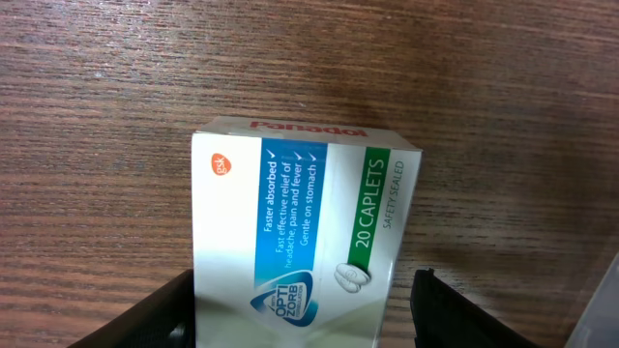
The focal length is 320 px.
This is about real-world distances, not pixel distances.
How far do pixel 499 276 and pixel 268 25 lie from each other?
0.114 meters

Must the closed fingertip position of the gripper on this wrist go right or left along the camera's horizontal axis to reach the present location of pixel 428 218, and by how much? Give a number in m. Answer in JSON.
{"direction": "right", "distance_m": 0.040}

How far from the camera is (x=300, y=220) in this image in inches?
2.86

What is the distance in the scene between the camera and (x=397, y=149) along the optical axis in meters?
0.069

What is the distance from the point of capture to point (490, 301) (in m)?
0.115

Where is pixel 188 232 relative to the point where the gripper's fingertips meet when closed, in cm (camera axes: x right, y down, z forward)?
(-3.7, -1.6, 0.3)

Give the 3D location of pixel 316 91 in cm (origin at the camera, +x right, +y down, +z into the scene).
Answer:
(0.2, -2.3, 8.7)

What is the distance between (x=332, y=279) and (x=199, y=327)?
0.120ft

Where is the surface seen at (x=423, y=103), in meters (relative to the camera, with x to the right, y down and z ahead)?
(0.032, -0.020, 0.090)

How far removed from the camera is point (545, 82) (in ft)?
0.298

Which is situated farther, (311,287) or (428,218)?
(428,218)

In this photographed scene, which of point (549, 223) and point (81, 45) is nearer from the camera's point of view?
point (81, 45)

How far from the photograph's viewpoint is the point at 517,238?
0.352 feet

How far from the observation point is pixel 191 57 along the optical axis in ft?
0.271

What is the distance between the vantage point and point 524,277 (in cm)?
11.3

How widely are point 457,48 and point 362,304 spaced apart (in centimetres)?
7.4

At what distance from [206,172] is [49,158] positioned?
56 millimetres

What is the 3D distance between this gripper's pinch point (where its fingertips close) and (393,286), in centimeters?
3.4

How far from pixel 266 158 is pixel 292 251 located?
2.4 centimetres

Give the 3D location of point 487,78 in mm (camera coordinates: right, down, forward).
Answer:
(51, -27, 89)

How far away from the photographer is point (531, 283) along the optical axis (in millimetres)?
114

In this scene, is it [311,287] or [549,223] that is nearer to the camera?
[311,287]

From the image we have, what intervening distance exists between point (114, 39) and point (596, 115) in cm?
13.9

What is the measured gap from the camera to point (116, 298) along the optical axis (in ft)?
0.342

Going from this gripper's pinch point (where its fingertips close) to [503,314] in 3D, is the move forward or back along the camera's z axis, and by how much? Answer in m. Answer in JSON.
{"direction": "forward", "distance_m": 0.023}
